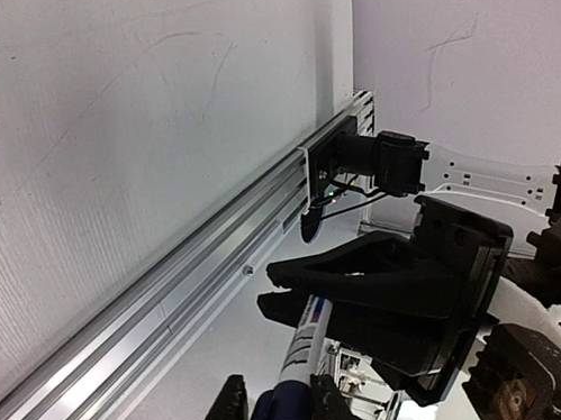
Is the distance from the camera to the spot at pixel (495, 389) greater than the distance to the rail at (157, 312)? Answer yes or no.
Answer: No
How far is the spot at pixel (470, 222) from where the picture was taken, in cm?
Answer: Roughly 16.3 centimetres
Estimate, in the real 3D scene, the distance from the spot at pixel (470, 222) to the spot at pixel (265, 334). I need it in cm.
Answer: Roughly 39.0 centimetres
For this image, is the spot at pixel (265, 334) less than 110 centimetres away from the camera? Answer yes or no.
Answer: Yes
